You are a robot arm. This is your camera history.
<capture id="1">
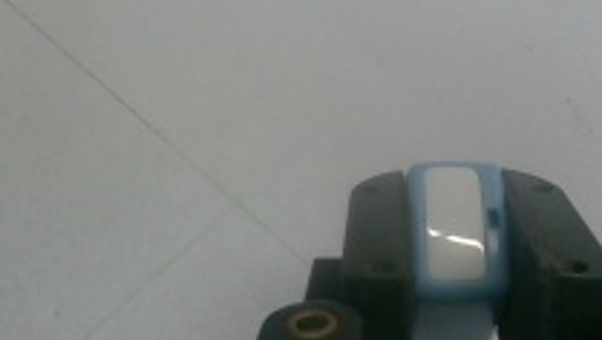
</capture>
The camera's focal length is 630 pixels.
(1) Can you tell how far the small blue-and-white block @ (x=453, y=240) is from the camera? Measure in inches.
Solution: Approximately 3.4 in
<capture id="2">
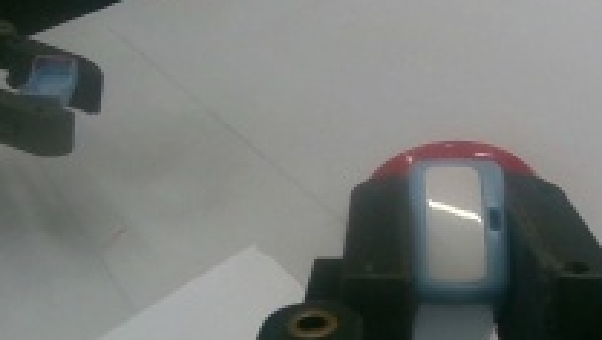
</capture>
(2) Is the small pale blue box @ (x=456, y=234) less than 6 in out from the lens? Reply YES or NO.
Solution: YES
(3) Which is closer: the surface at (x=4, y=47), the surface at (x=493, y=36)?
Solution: The surface at (x=4, y=47)
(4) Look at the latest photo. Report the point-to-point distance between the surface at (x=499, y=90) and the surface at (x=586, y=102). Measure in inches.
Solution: Approximately 1.8 in
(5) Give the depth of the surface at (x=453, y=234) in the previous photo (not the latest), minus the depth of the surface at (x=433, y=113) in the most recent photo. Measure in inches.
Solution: -9.3 in
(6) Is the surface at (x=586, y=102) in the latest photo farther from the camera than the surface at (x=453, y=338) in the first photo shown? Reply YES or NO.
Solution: YES
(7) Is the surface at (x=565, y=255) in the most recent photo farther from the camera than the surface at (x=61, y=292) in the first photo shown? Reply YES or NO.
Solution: NO
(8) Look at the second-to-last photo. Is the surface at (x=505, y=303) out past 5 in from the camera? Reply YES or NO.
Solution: NO
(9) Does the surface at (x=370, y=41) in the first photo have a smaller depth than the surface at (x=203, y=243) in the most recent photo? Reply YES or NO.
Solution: YES
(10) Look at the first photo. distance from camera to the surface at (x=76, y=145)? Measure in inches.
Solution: Approximately 6.9 in
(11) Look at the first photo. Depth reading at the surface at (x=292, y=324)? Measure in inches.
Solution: Approximately 2.8 in
